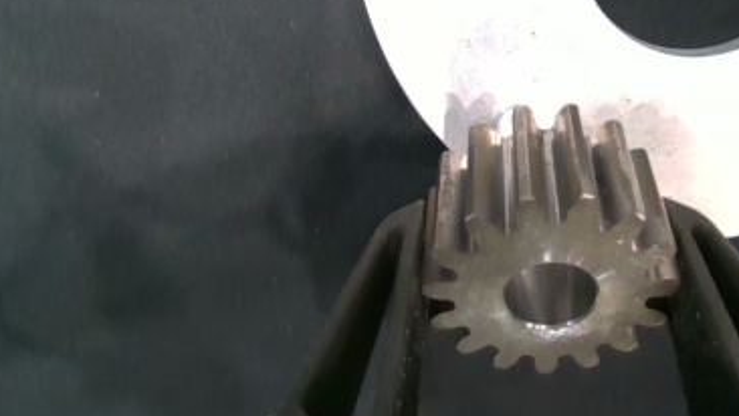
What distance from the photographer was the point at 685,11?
0.13m

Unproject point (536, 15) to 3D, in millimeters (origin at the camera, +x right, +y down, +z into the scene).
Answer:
(34, -39, 133)

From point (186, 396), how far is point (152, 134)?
83 millimetres

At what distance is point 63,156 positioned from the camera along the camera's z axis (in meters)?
0.18

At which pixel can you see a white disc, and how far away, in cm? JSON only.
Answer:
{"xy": [491, 29], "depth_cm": 13.6}

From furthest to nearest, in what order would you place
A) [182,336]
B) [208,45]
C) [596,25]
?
[182,336] > [208,45] > [596,25]

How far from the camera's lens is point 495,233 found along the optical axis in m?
0.10

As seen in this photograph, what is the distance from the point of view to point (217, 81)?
15.9 centimetres

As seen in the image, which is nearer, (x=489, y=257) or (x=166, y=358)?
(x=489, y=257)

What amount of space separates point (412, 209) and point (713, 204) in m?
0.07

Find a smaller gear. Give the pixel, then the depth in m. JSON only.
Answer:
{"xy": [544, 283], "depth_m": 0.104}

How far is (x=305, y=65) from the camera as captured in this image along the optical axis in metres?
0.15

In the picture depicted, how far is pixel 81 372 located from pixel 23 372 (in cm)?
1.9

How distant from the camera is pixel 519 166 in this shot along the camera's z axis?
0.10 m

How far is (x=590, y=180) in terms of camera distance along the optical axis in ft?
0.31

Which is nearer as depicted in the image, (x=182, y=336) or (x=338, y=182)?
(x=338, y=182)

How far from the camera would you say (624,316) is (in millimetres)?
99

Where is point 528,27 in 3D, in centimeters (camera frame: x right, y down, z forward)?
(3.3, -3.7, 13.4)

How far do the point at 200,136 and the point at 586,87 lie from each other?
0.09 meters
